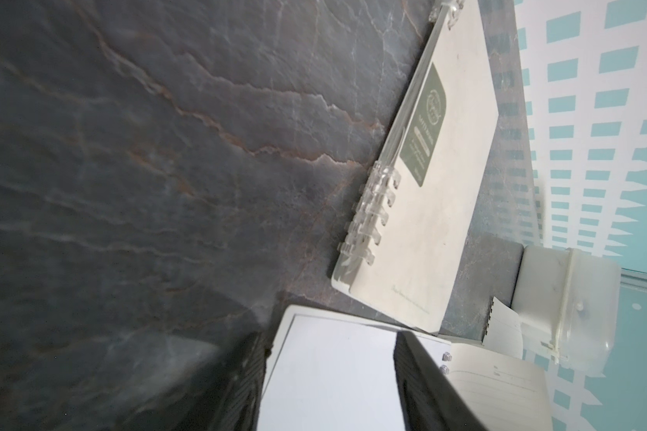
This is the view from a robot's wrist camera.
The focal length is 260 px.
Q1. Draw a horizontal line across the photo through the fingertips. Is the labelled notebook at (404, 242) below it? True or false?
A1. false

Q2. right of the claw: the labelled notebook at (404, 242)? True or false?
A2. true

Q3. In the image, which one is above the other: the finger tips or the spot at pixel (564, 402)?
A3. the finger tips

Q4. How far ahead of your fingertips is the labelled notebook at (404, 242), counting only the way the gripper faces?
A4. approx. 0.061 metres

